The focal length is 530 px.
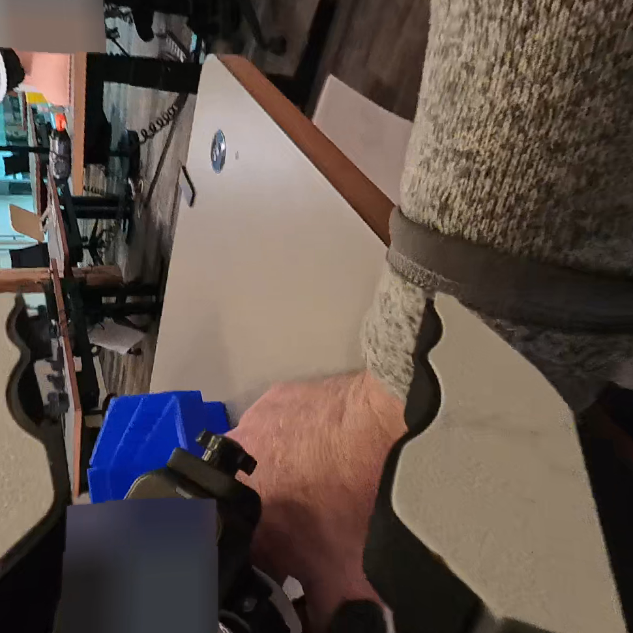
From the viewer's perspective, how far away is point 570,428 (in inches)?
3.61

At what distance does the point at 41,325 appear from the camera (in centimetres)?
360.1

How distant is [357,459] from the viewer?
19.3cm

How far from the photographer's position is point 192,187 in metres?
0.519

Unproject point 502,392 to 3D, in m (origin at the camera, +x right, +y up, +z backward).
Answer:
(0.031, -0.013, -0.098)

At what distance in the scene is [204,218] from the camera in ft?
1.630

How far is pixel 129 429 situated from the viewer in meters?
0.505

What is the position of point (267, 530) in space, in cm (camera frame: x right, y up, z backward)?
(-2.1, -8.6, -20.8)

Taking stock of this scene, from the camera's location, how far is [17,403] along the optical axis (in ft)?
0.266

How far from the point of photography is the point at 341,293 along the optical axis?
0.312 meters

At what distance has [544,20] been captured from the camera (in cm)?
13.0

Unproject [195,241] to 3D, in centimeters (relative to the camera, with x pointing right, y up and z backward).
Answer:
(-12.8, 7.6, -52.3)
